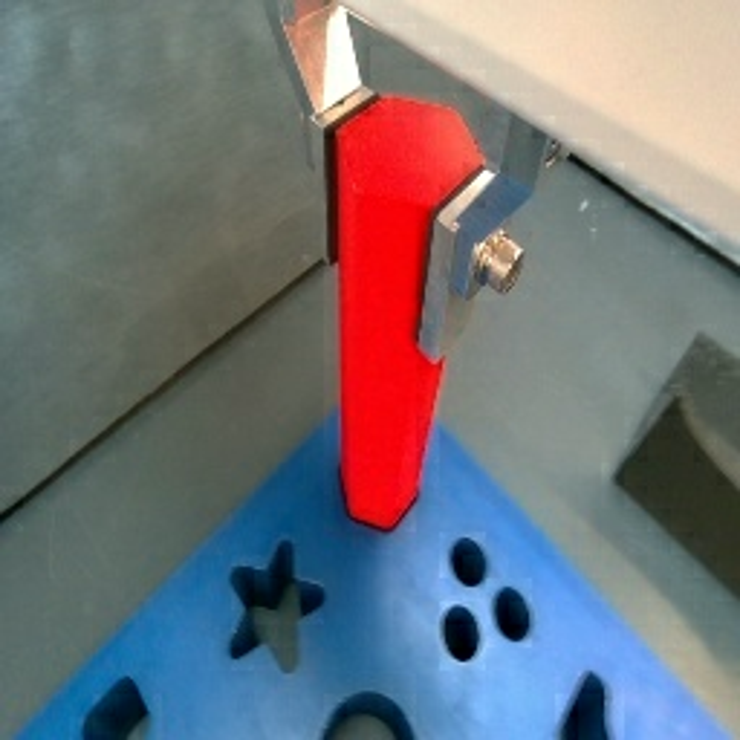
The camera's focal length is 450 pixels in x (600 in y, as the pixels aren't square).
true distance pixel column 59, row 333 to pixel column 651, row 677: 13.8 in
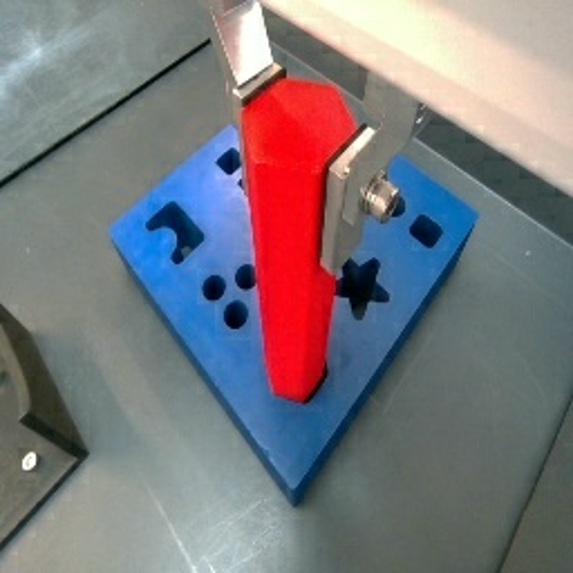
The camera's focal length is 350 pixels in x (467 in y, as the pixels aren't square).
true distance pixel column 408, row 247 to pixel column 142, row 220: 8.9 in
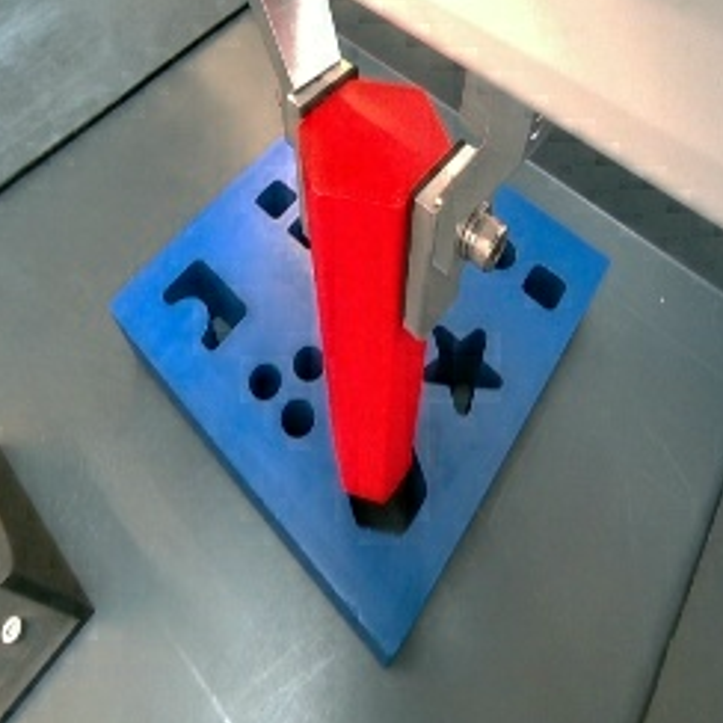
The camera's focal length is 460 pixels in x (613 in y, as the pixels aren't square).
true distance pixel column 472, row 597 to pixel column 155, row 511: 7.6 in
